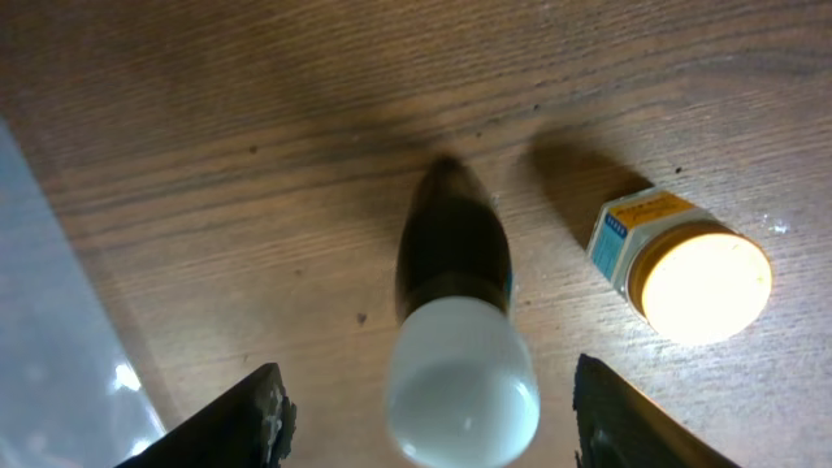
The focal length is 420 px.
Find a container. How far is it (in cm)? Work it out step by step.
Position in the image: (689, 272)
Edges: (642, 316), (711, 215)
Apparent size = √((711 − 642)² + (316 − 215)²) = 122 px
True size ≈ 3.9 cm
Distance from the camera = focal length × true size ÷ apparent size = 420 × 3.9 ÷ 122 = 13.4 cm
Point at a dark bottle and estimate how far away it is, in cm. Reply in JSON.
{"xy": [463, 398], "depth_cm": 7.7}
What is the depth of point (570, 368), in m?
0.203
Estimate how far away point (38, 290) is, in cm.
20.8
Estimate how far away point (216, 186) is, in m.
0.183
